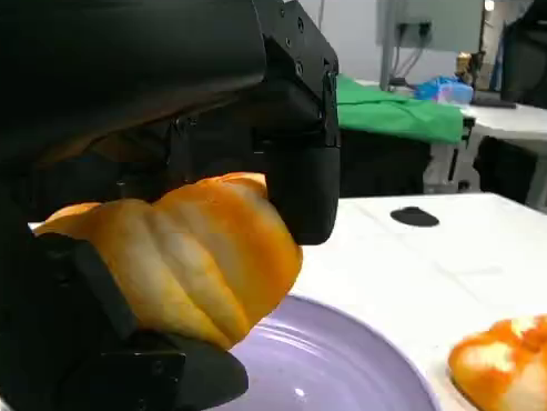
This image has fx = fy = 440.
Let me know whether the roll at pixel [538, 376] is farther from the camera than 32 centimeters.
no
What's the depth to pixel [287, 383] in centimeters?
25.4 centimeters
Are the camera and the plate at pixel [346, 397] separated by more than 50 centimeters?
no
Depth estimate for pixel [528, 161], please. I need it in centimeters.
142.4 centimeters
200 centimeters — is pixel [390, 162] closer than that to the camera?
yes
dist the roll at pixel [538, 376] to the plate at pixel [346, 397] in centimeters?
10.0 centimeters
